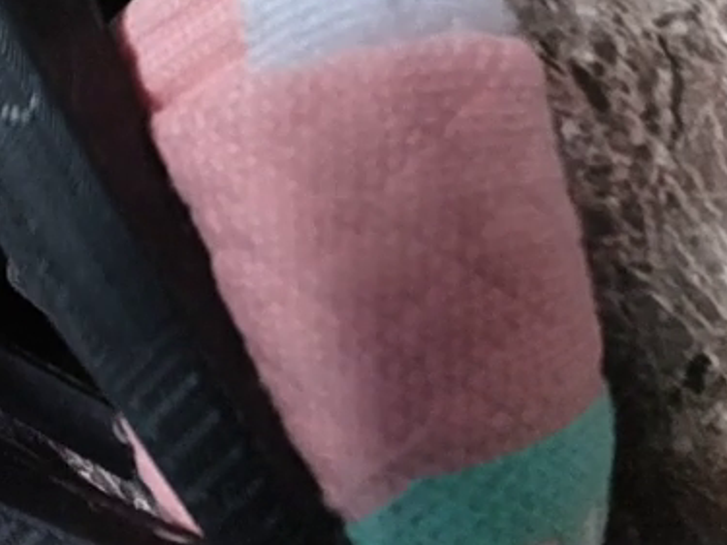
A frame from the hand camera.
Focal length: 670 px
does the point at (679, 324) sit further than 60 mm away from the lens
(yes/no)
yes
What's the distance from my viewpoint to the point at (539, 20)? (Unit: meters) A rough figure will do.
~0.07 m
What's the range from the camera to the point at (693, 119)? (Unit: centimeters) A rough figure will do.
~7 cm
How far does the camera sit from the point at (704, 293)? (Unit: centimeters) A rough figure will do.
~7 cm
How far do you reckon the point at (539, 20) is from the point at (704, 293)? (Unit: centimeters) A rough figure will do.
~4 cm
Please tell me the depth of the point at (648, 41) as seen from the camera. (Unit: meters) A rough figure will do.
~0.07 m
